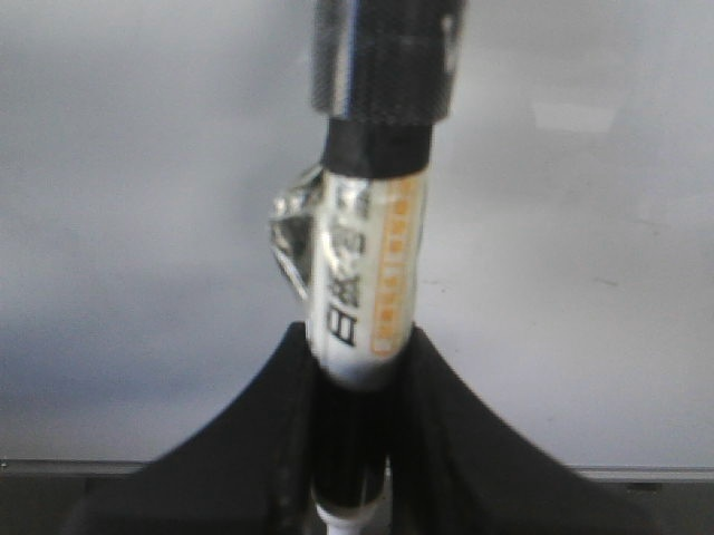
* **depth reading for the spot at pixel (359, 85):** 7.7 cm
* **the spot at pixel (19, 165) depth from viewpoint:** 12.2 cm
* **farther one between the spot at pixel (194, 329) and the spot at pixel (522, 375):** The spot at pixel (522, 375)
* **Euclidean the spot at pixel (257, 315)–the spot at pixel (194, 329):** 2.1 cm
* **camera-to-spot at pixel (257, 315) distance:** 16.7 cm
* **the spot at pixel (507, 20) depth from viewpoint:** 9.8 cm
